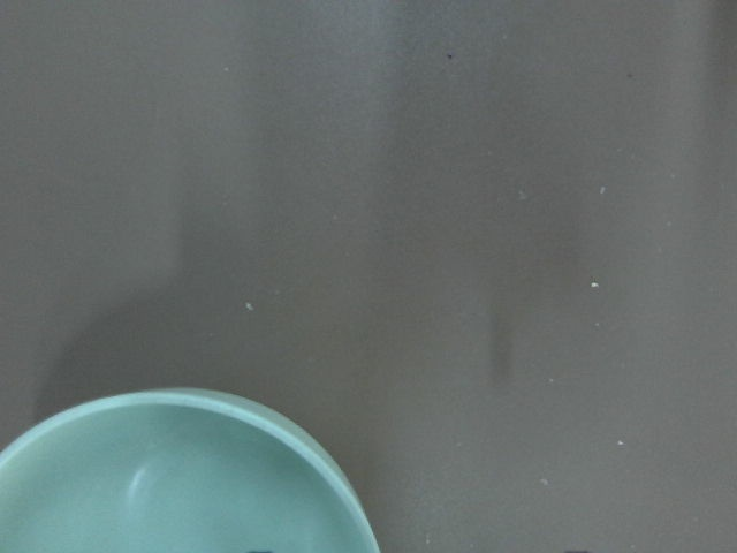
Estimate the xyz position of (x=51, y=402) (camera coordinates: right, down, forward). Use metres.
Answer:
(-0.127, 0.051, 0.212)

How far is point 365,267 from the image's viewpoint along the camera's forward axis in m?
0.21

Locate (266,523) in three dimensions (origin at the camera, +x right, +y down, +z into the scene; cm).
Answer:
(-4.1, 9.9, 21.2)

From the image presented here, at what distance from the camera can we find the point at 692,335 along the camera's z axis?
0.693 ft

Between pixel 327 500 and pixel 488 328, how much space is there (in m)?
0.09

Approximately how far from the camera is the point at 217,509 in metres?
0.21

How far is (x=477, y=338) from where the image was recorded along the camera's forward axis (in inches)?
8.30

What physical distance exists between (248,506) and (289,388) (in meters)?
0.05

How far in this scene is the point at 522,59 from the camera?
20.5cm

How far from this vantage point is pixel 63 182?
0.21 m

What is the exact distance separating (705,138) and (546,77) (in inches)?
2.63

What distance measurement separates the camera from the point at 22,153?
8.13 inches

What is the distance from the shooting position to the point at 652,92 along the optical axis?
20.6 centimetres

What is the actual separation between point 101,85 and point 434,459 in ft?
0.64

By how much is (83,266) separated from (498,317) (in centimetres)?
16.4

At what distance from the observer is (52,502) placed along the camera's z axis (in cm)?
18.8

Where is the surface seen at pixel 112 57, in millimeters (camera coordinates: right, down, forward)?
(-99, -84, 205)

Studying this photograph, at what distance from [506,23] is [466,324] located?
117 mm
